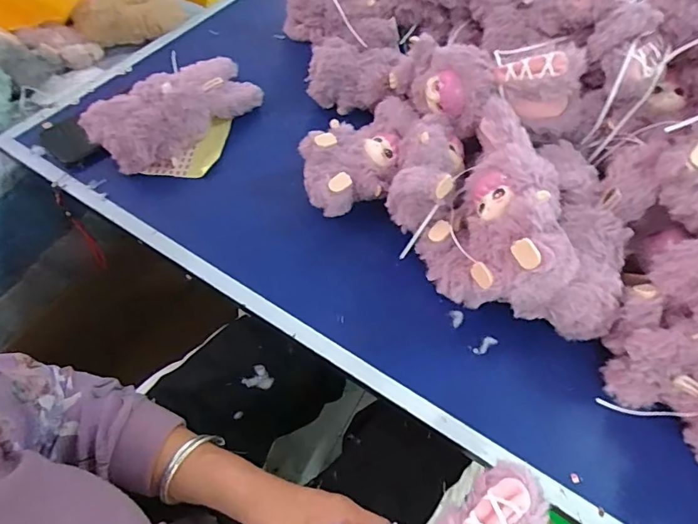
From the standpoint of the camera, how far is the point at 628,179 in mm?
469

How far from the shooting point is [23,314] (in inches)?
27.66

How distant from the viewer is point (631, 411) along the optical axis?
0.444m

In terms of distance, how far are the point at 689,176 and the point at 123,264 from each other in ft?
2.533

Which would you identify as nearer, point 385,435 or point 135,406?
point 135,406

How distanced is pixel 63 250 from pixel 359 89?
1.677 feet

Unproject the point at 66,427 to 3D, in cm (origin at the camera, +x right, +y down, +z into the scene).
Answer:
(-24.2, 14.2, 39.9)

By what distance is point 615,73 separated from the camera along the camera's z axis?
0.471 metres

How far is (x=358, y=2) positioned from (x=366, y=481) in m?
0.639

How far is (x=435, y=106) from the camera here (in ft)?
1.819

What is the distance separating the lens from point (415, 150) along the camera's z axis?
0.503m

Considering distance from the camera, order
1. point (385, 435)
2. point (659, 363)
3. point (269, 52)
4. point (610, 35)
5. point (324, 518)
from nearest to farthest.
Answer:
point (324, 518), point (659, 363), point (610, 35), point (385, 435), point (269, 52)

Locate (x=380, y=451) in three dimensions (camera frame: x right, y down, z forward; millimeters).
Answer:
(37, 222, 547)

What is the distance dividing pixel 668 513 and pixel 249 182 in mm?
550

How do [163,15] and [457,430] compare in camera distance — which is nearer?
[457,430]

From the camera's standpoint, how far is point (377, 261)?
0.548 meters

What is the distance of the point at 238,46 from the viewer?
763 millimetres

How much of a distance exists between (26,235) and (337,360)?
0.510 m

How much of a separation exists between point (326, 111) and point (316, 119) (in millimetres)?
19

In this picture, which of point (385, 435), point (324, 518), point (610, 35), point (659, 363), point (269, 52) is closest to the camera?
point (324, 518)

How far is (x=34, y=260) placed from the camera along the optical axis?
0.690 m

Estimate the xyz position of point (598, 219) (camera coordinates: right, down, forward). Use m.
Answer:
(0.249, -0.042, 0.465)

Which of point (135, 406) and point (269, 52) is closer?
point (135, 406)
